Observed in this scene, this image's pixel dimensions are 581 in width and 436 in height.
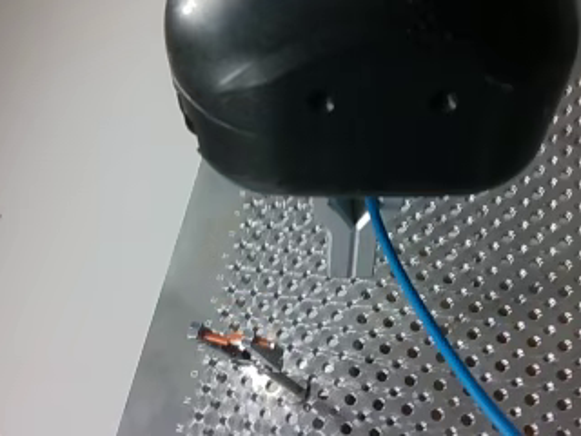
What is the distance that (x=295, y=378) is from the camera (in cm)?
41.4

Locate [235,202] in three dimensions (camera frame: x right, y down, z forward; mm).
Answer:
(-50, -14, 497)

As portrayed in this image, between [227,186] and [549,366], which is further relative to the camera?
[227,186]

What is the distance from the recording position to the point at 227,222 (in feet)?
1.607

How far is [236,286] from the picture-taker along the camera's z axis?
0.462 meters

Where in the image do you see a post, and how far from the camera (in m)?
[282,380], 0.406 m

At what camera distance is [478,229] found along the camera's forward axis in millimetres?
430

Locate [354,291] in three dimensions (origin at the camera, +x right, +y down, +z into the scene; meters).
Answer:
(0.051, 0.058, 0.433)

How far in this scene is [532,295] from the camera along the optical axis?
398mm

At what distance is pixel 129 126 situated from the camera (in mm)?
596

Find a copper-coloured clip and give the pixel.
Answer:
[231,342]

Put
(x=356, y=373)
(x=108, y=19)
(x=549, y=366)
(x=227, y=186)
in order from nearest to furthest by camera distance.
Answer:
1. (x=549, y=366)
2. (x=356, y=373)
3. (x=227, y=186)
4. (x=108, y=19)

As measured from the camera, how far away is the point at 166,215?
53.2 cm

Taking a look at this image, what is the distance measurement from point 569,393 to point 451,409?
7.9cm

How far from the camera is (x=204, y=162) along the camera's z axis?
0.521 meters

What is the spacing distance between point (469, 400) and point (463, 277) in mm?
90

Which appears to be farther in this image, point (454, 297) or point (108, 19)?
point (108, 19)

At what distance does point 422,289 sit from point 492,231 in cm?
7.2

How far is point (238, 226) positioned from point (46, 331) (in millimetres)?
231
